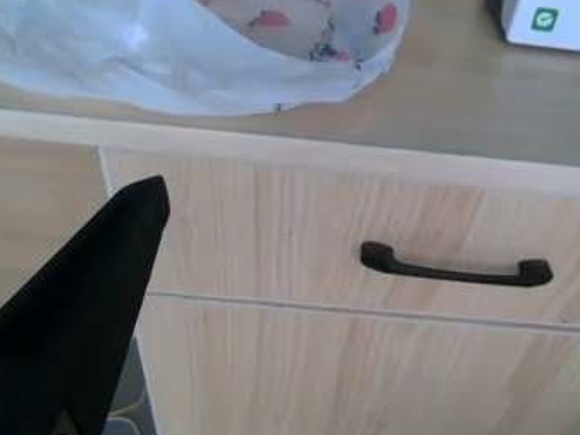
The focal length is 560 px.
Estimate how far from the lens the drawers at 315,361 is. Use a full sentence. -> The camera is separated from the drawers at 315,361 by 468 mm.
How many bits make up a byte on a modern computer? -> Eight bits
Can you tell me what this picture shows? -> It shows a close view of a light wood-grain cabinet with a dark handle, a printed plastic bag resting on its top, and part of a black gripper at the left.
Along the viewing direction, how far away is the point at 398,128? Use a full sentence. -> By my estimate, the point at 398,128 is 331 mm from the camera.
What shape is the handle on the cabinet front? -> It is a long, slim bar with thicker, blocky ends.
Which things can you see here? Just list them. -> Cabinet, drawer handle, plastic bag, white object with a green mark, black gripper finger, cables
